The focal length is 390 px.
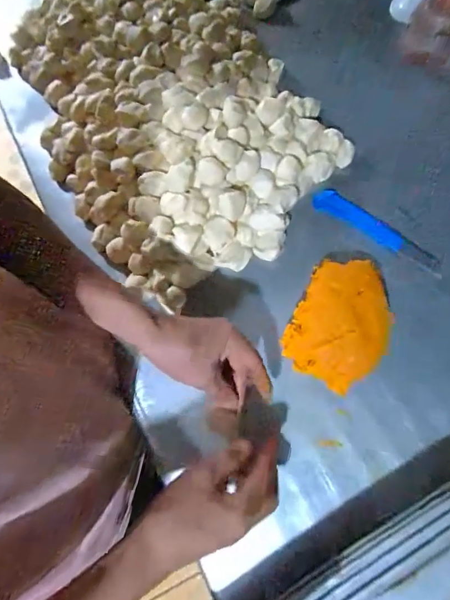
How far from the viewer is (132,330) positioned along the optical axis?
0.42 metres

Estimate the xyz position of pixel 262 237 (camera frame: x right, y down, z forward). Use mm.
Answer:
(54, -91, 548)

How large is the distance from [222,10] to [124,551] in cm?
77.2

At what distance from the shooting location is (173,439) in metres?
0.53

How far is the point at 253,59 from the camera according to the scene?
0.58m

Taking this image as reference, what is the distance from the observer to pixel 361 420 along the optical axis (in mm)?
520

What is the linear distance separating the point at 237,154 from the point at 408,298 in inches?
11.94

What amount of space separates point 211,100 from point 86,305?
1.168ft

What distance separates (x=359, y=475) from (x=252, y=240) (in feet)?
1.02

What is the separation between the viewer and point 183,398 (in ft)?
1.76

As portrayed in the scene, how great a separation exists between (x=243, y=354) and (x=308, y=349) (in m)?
0.08

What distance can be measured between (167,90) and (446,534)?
623mm

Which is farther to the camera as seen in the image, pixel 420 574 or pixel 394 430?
pixel 394 430

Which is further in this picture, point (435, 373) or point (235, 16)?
point (235, 16)

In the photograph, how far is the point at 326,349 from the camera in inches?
18.61

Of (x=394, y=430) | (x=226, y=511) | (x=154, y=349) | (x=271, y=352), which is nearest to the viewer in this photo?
(x=226, y=511)

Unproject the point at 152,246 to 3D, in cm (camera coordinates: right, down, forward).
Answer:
(-9.7, -7.5, 53.2)

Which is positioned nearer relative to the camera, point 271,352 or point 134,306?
point 134,306

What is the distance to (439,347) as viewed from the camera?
0.51 m

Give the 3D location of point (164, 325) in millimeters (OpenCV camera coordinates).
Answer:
(-62, 23, 426)

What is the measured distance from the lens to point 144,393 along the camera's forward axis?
1.753ft

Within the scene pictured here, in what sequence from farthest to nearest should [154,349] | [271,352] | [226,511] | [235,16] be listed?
[235,16] → [271,352] → [154,349] → [226,511]

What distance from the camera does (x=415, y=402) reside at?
0.51m
